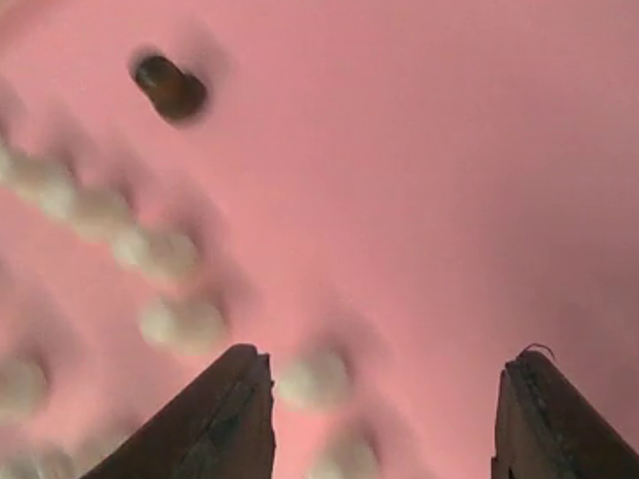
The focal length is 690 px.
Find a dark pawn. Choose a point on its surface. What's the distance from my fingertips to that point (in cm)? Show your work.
Where the fingertips would meet: at (390, 387), depth ≈ 9.5 cm
Dark pawn: at (176, 92), depth ≈ 19.4 cm
Forward = object depth - fingertip depth = 19.4 - 9.5 = 9.9 cm
Right of the fingertips ≈ -5.9 cm
Down from the fingertips ≈ -4.8 cm
Distance = √(forward² + right² + down²) = √(9.9² + (-5.9)² + (-4.8)²) = 12.5 cm
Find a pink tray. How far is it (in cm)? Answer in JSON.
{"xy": [551, 92], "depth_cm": 19.7}
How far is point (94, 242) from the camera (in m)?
0.198
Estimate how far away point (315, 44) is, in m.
0.210
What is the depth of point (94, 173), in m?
0.205
